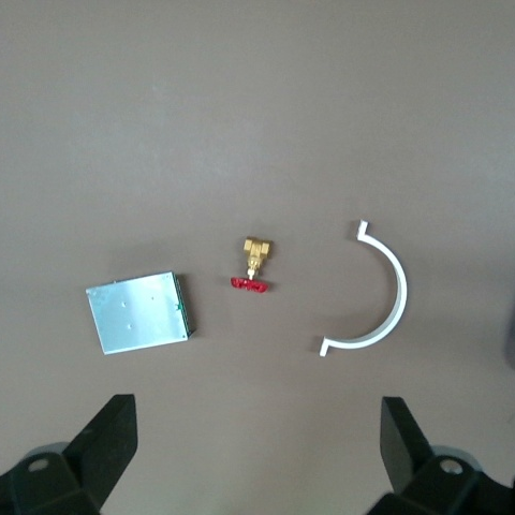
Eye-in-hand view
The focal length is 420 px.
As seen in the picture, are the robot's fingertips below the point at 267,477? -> no
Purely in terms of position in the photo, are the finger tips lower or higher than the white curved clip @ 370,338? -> lower
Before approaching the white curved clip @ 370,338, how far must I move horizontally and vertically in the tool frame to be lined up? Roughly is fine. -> 13 centimeters to the right and 8 centimeters down
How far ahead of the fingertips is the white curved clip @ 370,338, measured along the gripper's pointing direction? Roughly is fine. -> 41 centimeters
